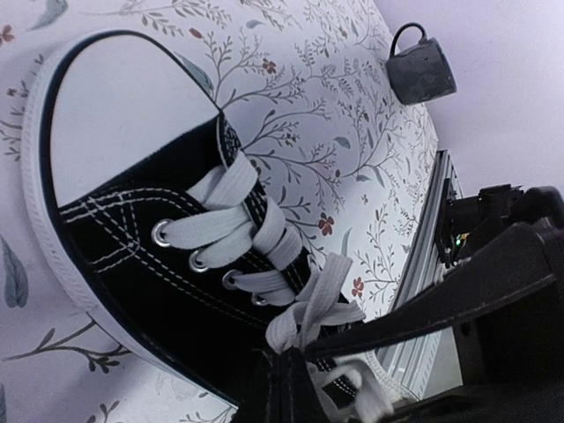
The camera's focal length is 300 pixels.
From the dark grey mug at (421, 72) to the point at (493, 174) it is 16.7 in.
From the sneaker at (132, 238) to the point at (169, 55) it is 2.7 in.
From the point at (365, 24) to the point at (470, 57) it is 10.8 in.
From the point at (384, 72) to the point at (448, 236) it is 11.2 in.
The estimated depth of the point at (276, 72) from the camera is 8.2 in.
By my estimate, the point at (365, 24) is 15.4 in from the camera.
Looking at the sneaker at (132, 238) and the dark grey mug at (421, 72), the camera sits closer to the sneaker.
From where the picture was taken, the point at (384, 72) is about 15.5 in away.
